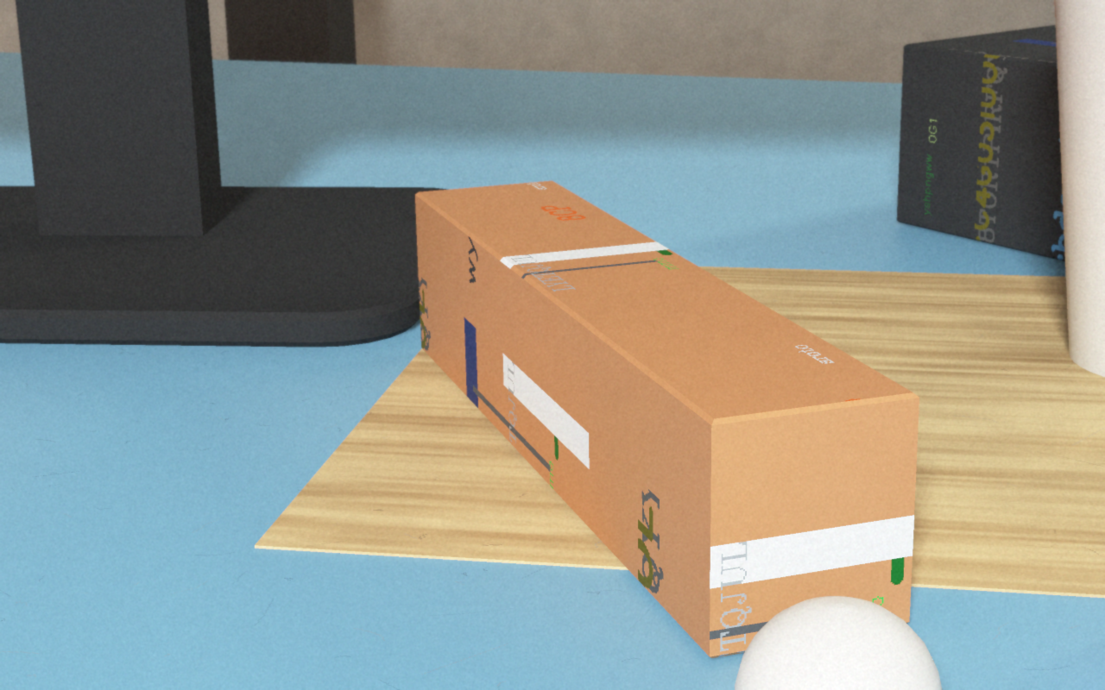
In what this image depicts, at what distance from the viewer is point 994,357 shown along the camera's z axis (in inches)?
18.68

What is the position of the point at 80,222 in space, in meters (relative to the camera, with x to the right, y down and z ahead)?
(-0.154, -0.040, 0.586)

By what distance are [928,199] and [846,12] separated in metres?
3.246

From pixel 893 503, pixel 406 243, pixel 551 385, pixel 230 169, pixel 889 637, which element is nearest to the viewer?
pixel 889 637

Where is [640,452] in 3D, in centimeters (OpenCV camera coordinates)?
(1.6, 2.0, 33.2)

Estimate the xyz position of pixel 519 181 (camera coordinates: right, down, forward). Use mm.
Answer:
(-13, -64, 706)

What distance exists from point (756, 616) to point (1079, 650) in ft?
0.187

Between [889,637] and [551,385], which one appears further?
[551,385]

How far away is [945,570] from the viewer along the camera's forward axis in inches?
13.60

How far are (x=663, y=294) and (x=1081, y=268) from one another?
5.44 inches

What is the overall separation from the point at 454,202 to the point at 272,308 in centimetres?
6.8

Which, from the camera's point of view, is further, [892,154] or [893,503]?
[892,154]

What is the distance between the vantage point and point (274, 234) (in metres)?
0.584

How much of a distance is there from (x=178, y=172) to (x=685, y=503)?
312mm

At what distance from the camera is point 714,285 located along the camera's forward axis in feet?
1.249

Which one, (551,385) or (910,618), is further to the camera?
(551,385)

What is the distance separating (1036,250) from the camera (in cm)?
57.7

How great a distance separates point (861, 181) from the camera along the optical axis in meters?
0.695

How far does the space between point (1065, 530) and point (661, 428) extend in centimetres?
9.7

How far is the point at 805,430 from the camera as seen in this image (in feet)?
0.998

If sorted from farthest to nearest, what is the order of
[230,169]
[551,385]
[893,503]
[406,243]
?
[230,169]
[406,243]
[551,385]
[893,503]

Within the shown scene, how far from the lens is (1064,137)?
45.3 cm

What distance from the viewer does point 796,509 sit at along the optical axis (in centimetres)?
30.8
